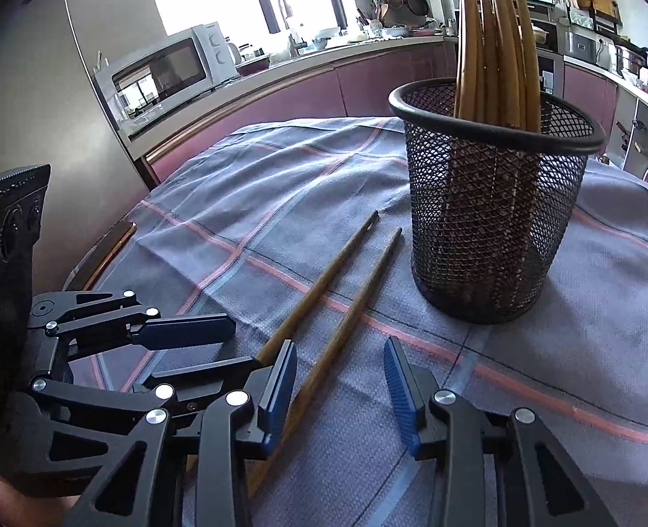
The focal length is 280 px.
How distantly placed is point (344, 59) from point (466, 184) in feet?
3.527

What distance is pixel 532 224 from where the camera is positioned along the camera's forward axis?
0.245ft

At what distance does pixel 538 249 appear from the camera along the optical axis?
0.084 meters

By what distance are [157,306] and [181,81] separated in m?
0.802

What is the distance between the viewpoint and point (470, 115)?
0.331ft

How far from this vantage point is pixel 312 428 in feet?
0.353

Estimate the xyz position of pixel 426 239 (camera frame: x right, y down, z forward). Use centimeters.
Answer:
(4.5, -1.1, 11.6)

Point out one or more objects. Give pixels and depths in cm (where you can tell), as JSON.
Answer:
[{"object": "black mesh holder", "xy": [493, 211]}, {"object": "microwave", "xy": [166, 72], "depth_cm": 57.7}]

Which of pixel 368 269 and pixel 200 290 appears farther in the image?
pixel 200 290

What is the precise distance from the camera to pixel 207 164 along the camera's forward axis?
358 millimetres

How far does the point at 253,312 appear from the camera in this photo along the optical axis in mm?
162

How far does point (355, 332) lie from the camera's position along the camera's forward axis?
13.6 cm

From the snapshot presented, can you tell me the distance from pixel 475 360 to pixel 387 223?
4.24 inches

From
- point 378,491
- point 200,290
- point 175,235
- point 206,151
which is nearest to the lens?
point 378,491

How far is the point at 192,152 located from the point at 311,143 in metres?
0.434

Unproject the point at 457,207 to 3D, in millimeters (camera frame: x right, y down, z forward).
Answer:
(47, -21, 89)

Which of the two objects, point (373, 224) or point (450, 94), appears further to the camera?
point (373, 224)

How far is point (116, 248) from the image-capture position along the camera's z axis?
0.281 m
